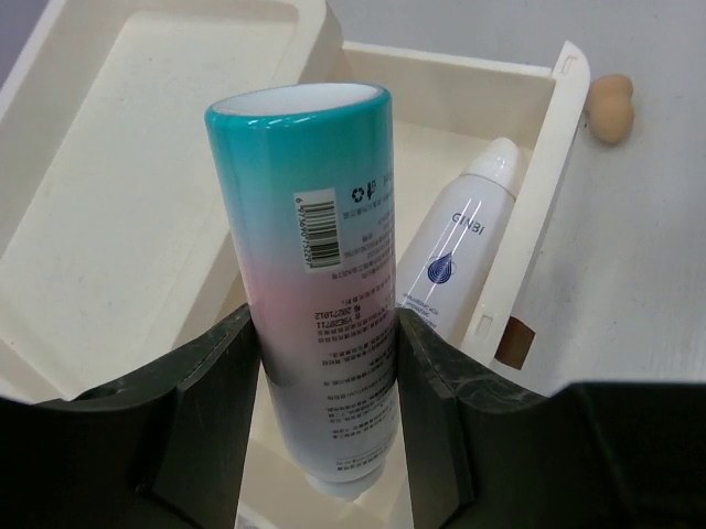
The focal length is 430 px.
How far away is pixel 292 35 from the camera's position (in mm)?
222

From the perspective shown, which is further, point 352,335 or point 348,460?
point 348,460

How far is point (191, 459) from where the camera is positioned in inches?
3.06

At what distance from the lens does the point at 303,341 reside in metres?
0.113

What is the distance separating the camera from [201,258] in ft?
0.685

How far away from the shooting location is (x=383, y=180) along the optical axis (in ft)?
0.324

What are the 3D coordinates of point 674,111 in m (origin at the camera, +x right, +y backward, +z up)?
(0.281, -0.365, 0.134)

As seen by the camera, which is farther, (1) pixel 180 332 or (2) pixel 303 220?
(1) pixel 180 332

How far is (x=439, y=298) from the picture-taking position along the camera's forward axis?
8.12 inches

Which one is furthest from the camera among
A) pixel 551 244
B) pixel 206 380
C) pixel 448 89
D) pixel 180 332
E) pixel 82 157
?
pixel 551 244

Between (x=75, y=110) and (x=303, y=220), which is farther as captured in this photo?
(x=75, y=110)

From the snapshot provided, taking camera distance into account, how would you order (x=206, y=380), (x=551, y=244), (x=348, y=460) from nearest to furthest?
(x=206, y=380) < (x=348, y=460) < (x=551, y=244)

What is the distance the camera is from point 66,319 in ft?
0.801

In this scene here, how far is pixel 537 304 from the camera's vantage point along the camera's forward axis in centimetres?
37.1

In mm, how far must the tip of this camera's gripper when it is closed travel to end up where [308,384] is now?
33

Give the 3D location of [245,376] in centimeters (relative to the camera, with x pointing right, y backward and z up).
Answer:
(-2.6, -11.6, -2.9)

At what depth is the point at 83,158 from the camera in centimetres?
28.1

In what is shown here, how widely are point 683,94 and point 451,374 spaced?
0.422 meters

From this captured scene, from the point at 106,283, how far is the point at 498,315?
0.676ft

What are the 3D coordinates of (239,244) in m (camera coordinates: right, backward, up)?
(-0.026, -0.108, 0.006)

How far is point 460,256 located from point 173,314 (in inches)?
5.51

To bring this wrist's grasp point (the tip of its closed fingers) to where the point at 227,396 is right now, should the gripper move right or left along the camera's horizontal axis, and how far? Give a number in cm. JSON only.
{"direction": "left", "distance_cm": 2.2}

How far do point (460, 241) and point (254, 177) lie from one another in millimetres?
139

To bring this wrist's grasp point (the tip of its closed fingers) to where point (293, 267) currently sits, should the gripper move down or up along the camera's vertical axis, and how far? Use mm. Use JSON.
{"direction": "up", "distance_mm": 17}

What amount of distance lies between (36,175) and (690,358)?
1.603ft

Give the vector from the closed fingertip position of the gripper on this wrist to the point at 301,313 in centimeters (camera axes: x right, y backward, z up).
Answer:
(-0.5, 4.1, 0.6)

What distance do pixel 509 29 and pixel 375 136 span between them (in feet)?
1.477
